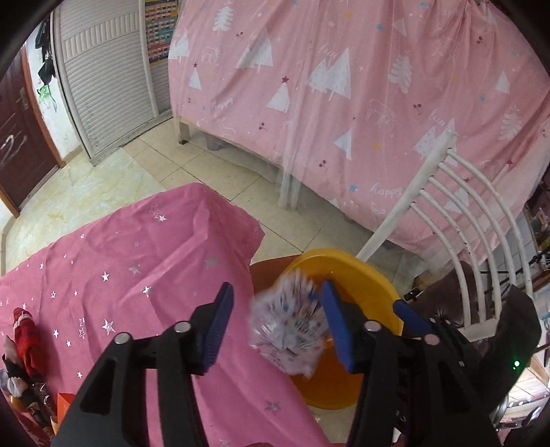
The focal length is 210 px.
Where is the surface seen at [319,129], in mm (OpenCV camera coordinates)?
(182, -447, 808)

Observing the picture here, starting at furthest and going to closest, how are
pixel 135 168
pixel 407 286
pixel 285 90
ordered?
pixel 135 168 → pixel 407 286 → pixel 285 90

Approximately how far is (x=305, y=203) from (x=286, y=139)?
40.7 centimetres

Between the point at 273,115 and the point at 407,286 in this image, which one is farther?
the point at 407,286

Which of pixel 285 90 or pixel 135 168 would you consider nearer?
pixel 285 90

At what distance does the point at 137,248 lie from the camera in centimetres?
17.6

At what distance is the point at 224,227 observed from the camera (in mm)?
226

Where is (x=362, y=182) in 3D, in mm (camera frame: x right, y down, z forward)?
(364, -218, 822)

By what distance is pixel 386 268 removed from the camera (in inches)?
41.65

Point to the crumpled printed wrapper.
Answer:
[289, 330]

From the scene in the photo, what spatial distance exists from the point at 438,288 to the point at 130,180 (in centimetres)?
180.2

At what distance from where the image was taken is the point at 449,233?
25.43 inches

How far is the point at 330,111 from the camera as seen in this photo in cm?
74.2

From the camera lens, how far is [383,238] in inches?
18.46

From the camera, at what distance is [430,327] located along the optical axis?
0.496ft

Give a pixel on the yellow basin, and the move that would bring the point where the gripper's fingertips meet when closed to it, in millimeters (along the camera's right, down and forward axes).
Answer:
(347,272), offset (118, 29, 204)

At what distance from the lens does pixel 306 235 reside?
111.8cm

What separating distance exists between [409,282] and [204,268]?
1222mm

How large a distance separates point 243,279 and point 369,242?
1.368ft
